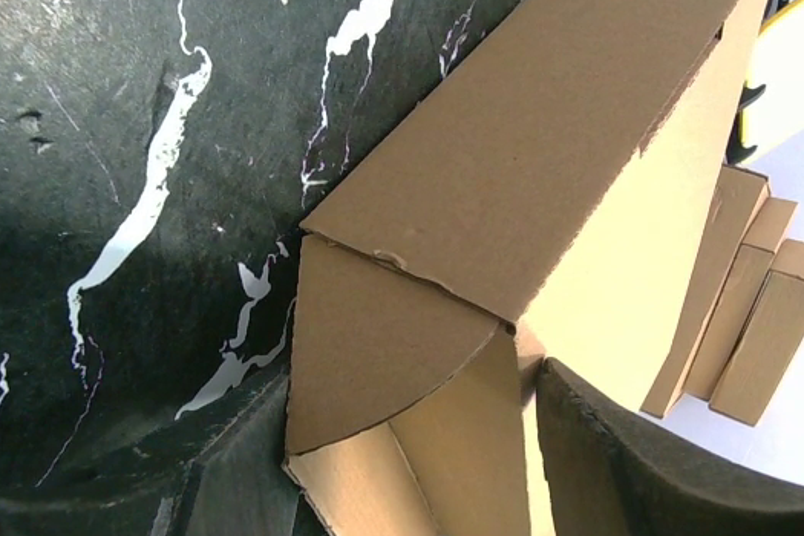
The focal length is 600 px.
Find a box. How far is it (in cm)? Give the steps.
Position in the image: (740, 190)
Edge pixels: (664, 415), (748, 172)
Size in the image = √((748 − 664)² + (415 − 172)²) = 257 px
Physical size ≈ 25.4 cm
Distance = focal length × physical size ÷ size in the image = 600 × 25.4 ÷ 257 = 59.3 cm
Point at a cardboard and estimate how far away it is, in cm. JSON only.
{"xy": [798, 281], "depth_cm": 56.4}
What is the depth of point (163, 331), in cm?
12.6
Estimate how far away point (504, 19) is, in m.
0.190
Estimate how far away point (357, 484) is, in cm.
19.0
